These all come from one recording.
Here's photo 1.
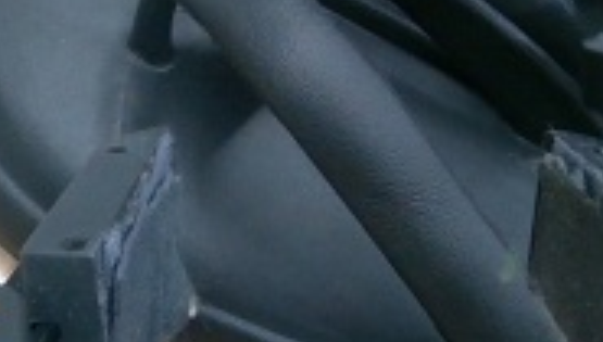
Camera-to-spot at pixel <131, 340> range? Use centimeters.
Roughly 8.0 centimetres.
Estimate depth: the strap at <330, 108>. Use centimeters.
Roughly 15.6 centimetres.
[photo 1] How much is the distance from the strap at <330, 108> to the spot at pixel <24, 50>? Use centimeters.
Roughly 8.3 centimetres.
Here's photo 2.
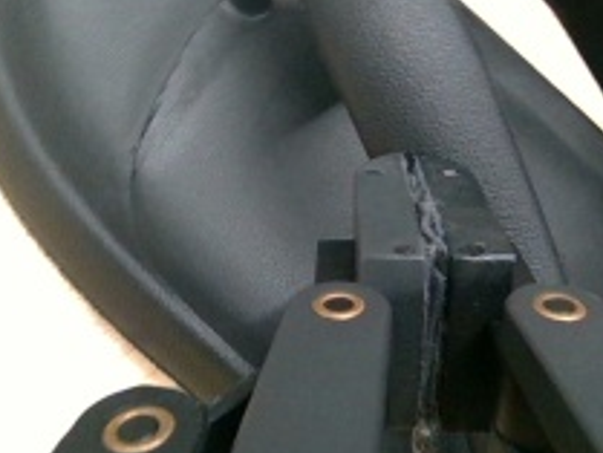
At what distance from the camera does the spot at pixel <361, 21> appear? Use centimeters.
Roughly 9.3 centimetres.
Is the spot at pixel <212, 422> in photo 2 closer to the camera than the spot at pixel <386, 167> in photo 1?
Yep.
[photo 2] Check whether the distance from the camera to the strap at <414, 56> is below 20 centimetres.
Yep.
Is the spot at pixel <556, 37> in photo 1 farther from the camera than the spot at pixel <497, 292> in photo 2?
Yep.
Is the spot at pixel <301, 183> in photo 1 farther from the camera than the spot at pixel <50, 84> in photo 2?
Yep.
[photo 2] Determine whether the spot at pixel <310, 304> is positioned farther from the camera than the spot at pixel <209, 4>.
Nope.
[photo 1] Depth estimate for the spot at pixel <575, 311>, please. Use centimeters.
Roughly 9.5 centimetres.
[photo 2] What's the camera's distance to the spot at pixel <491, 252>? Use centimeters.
Roughly 7.6 centimetres.
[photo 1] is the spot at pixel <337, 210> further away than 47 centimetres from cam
Nope.
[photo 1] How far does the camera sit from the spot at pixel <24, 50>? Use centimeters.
Roughly 17.9 centimetres.
